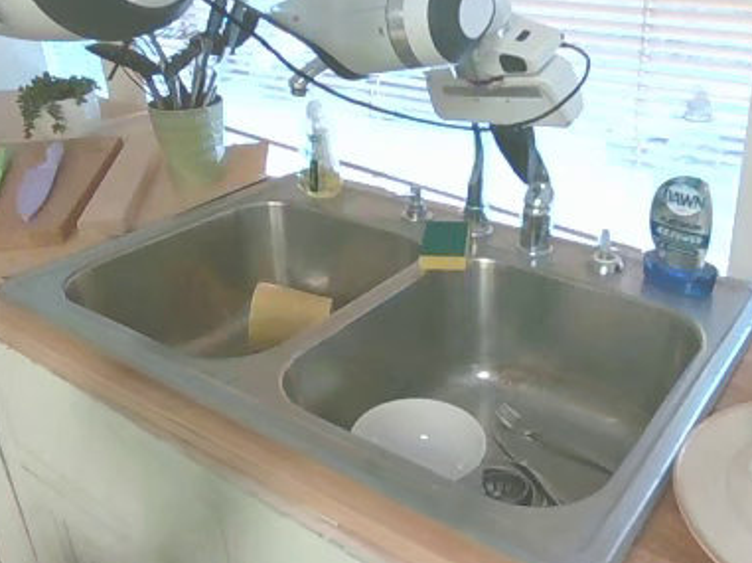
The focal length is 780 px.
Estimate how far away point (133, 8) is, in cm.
39.3
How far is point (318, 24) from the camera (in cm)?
74.4
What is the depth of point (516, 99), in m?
0.874
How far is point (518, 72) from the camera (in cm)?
82.3
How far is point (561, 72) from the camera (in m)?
0.830
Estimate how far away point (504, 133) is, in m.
0.933
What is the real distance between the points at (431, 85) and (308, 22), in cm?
23.9
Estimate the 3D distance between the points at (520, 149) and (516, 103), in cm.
7.4
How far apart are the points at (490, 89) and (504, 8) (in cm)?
9.9
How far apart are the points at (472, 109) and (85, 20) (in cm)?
57.8
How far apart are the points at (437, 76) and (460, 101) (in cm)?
4.1
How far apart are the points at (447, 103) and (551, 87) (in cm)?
16.6
